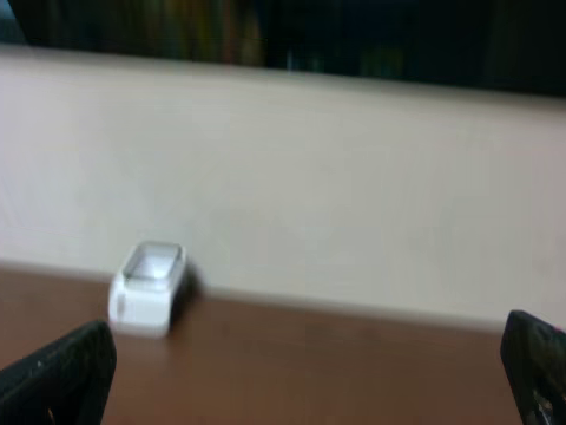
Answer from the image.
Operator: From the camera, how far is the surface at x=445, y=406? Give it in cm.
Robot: 45.2 centimeters from the camera.
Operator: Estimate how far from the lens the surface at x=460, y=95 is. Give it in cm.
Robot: Estimated at 57.6 centimeters.
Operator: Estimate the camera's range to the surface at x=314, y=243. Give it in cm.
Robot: 64.7 centimeters or so.
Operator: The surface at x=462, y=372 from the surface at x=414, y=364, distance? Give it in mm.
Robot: Close to 66 millimeters.
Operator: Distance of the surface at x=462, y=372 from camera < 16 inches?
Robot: No.
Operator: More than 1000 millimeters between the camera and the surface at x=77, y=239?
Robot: No.
